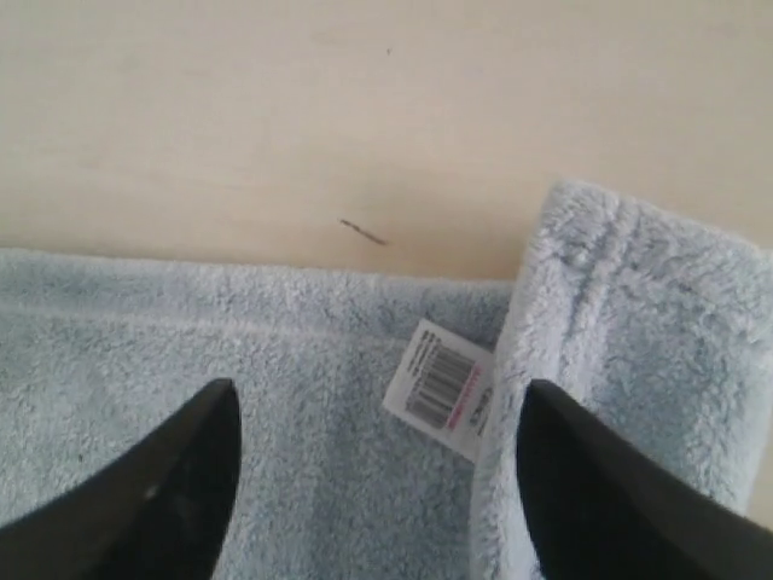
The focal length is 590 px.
Question: From the gripper's fingertips, is the towel @ (81,367) at most 10 inches away in a straight line?
Answer: yes

Question: Left or right: which way does the towel @ (81,367) travel to reach the white barcode tag in this shot?
Answer: right

Question: Moving the towel @ (81,367) toward the small dark scratch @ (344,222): is that a move to the left or to the right in this view?
Answer: right

Question: To head to the small dark scratch, should the towel @ (81,367) move down or up in the image?
Answer: up

